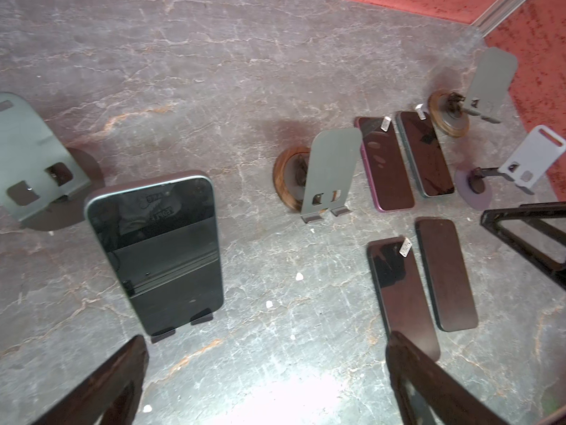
Q: Tell me whether the dark phone at pixel (396, 278) sits left of the fingers. (Y/N)
A: N
Q: Please say distance from gripper finger tip until the phone stand at pixel (320, 185).
A: 212 mm
Q: How much more forward travel do the fingers need to be level with the dark phone at pixel (396, 278)?
A: 189 mm
